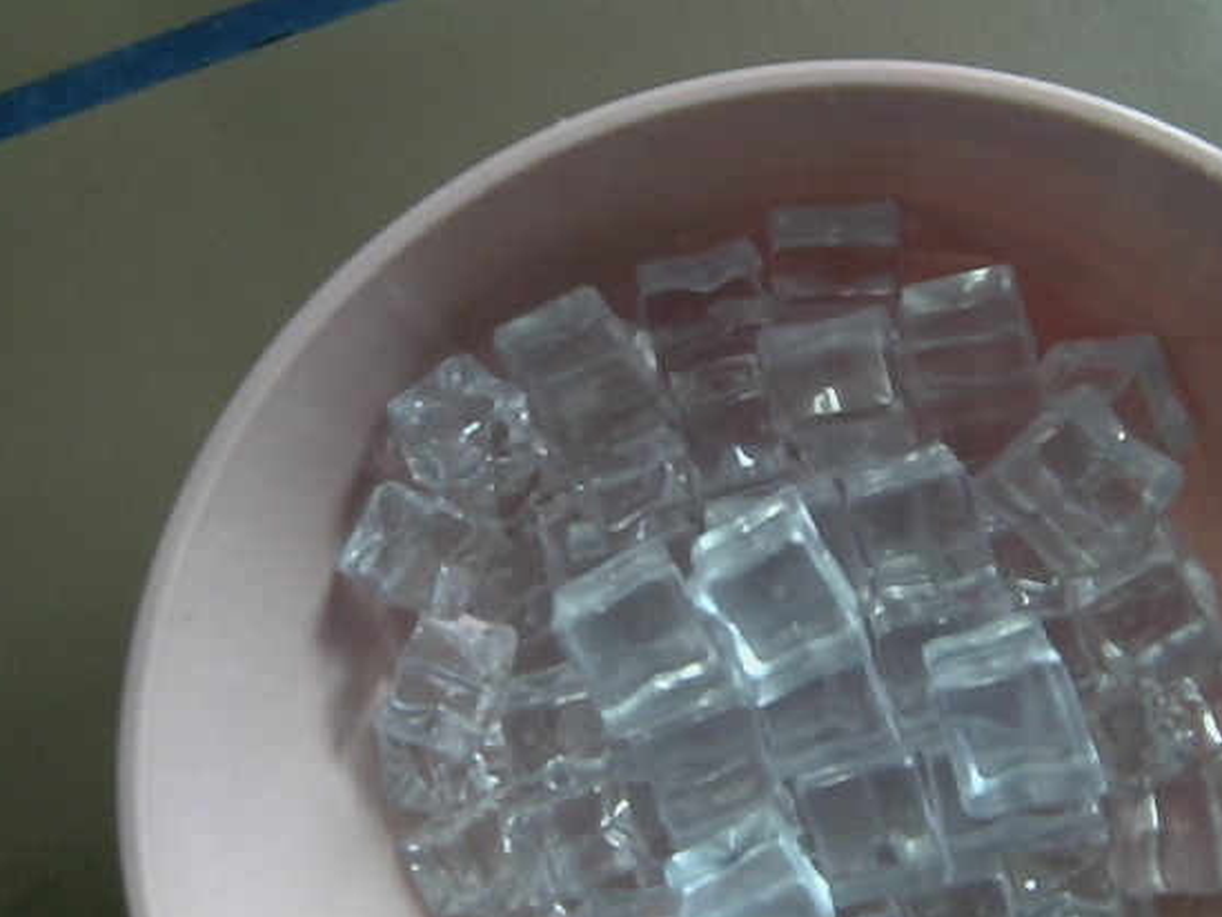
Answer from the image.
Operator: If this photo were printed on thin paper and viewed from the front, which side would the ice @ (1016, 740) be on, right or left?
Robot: right
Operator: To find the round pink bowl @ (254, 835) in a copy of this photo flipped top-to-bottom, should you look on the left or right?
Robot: left
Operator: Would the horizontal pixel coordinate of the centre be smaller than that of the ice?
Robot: yes
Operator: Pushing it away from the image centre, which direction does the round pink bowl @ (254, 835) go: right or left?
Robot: left
